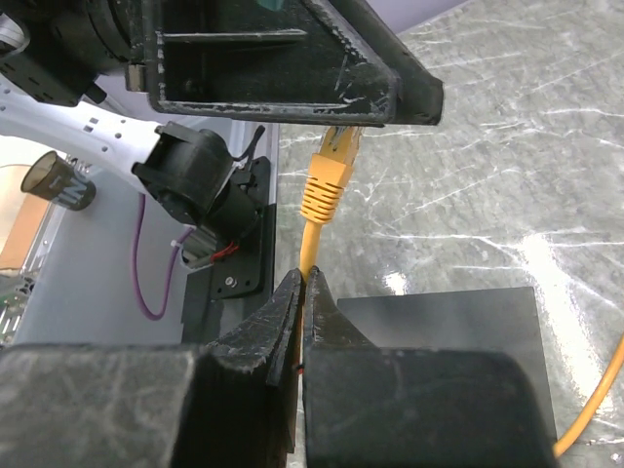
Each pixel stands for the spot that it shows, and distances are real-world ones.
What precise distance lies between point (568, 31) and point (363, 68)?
0.42 m

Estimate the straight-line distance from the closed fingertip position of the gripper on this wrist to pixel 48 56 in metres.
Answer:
0.19

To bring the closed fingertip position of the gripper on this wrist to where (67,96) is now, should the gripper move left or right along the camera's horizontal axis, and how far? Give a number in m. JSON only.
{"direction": "left", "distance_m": 0.145}

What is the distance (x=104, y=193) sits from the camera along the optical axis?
0.71 metres

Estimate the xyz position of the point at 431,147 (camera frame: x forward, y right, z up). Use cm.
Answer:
(41.3, 12.1, 9.1)

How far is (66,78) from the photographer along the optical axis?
0.22 metres

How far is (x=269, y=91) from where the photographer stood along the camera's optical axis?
0.12 m

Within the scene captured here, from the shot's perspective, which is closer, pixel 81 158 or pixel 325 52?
pixel 325 52

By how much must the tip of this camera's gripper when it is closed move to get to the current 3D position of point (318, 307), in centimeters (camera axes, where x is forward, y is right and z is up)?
(-4.6, 0.5, -0.2)

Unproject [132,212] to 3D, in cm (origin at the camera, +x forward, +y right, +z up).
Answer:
(63.4, -31.0, 3.3)

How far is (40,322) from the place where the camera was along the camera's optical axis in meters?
0.61

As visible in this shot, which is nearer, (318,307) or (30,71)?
(318,307)

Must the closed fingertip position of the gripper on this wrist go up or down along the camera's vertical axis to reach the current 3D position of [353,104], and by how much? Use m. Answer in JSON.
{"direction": "up", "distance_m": 0.055}

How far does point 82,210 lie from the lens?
28.46 inches

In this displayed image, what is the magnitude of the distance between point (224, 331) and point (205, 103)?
13.10 inches

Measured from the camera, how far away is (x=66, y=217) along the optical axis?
74.1 cm

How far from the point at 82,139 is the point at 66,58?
17.8 centimetres

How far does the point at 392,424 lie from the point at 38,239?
0.91m

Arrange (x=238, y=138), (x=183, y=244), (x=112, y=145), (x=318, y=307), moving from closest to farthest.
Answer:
(x=318, y=307) < (x=112, y=145) < (x=183, y=244) < (x=238, y=138)

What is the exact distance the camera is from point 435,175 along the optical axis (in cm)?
39.3

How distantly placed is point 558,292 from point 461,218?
102mm

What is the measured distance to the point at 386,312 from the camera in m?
0.32

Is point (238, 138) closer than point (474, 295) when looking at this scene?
No

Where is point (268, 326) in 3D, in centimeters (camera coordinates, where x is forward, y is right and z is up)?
(9.0, -1.2, -2.2)

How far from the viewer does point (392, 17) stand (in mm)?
561

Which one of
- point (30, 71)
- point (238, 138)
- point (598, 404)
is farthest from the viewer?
point (238, 138)

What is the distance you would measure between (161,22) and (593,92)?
390 millimetres
